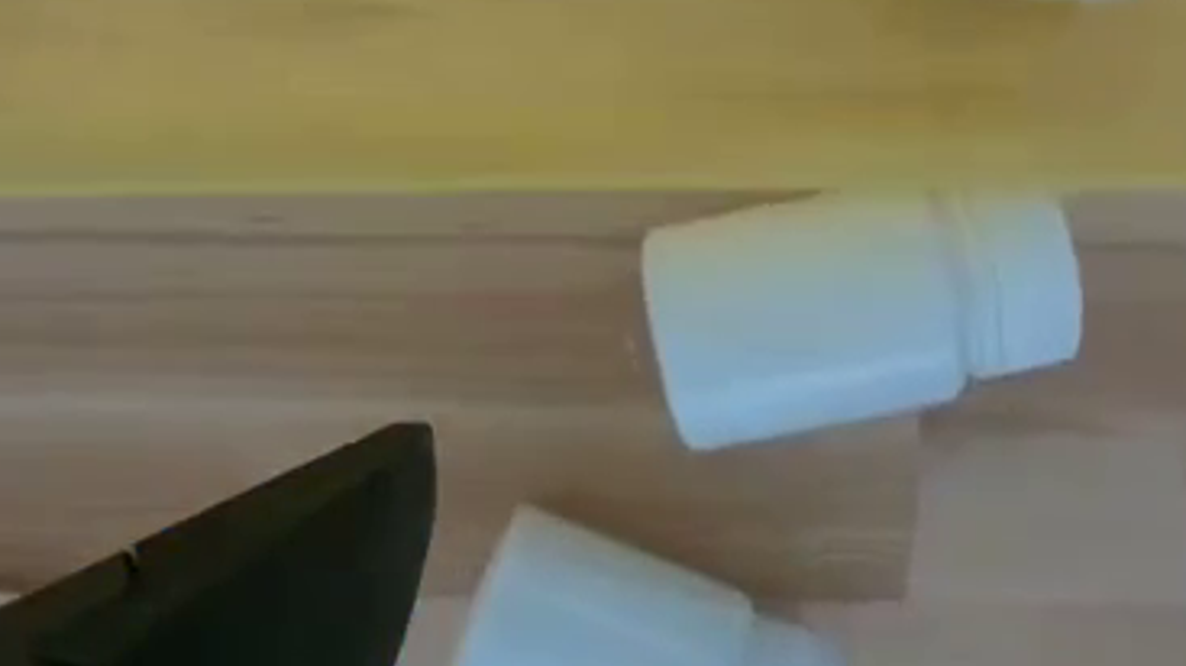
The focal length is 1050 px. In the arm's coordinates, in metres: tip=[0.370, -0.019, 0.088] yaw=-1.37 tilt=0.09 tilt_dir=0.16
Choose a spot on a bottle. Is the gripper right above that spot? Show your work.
Bottle: pixel (835, 302)
Spot straight below the gripper: (787, 292)
Offset right in the image ≈ 0.008 m
Offset up in the image ≈ -0.002 m
Image right, in the arm's axes = (cos(yaw), sin(yaw)) = (cos(-1.37), sin(-1.37)) = (0.199, -0.980)
Image up, in the arm's axes = (-sin(yaw), cos(yaw)) = (0.980, 0.199)
Move = offset right × image right + offset up × image up = 0.008 × (0.199, -0.980) + (-0.002) × (0.980, 0.199) = (0.000, -0.008) m
Target = tip + move = (0.370, -0.019) + (0.000, -0.008) = (0.370, -0.027) m
Length of the move = √(0.000² + (-0.008)²) = 0.008 m
Lined up (within 0.02 m)? 0.008 < 0.02, so yes
